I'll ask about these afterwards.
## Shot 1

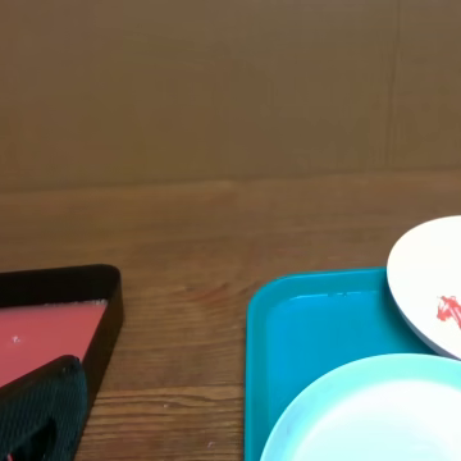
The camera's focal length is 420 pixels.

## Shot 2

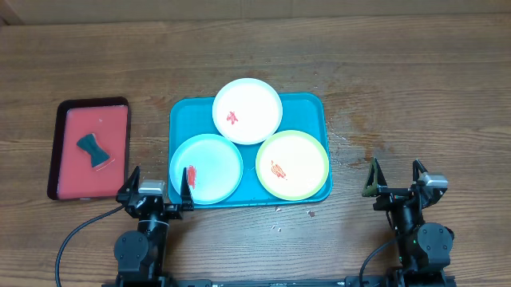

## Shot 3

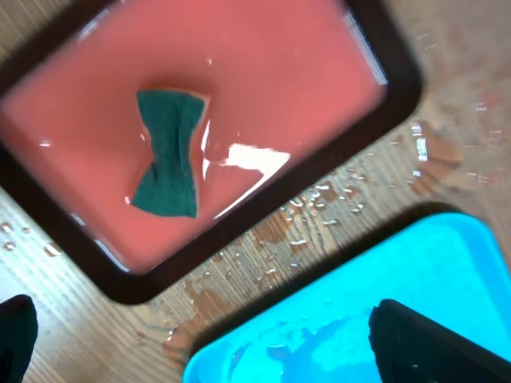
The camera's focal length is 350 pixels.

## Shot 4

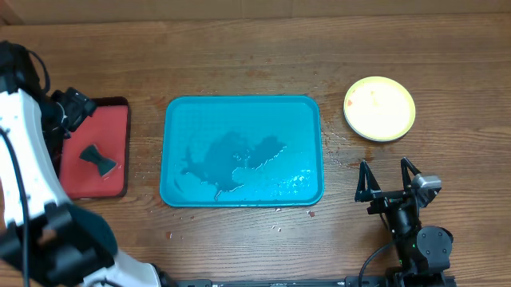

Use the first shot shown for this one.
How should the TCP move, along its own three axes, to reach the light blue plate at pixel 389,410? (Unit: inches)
2.6 in to the right, 5.9 in down and 4.7 in forward from the fingertips.
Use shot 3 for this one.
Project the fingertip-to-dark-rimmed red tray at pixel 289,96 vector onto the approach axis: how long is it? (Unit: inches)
Estimated 7.5 in.
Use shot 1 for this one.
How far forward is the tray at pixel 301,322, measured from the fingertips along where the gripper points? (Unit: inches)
The tray at pixel 301,322 is 8.1 in ahead.
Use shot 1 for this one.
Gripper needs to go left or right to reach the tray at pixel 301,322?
My answer: right.
